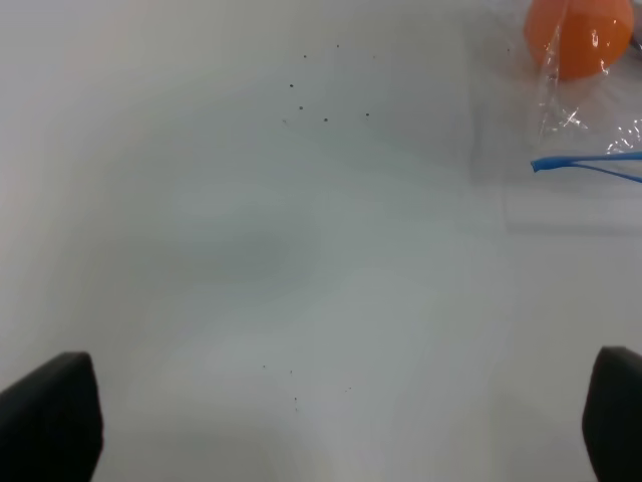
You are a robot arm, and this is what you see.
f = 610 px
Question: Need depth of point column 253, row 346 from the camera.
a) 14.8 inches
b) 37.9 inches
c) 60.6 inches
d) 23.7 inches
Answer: a)

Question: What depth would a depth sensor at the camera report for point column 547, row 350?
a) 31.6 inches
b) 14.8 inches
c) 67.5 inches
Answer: b)

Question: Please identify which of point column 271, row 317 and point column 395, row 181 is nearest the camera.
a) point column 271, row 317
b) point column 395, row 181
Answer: a)

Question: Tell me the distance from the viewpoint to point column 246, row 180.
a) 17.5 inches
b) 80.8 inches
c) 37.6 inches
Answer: a)

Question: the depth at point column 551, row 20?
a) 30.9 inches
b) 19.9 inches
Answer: b)

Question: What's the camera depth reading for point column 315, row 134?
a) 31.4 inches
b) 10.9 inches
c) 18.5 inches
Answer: c)

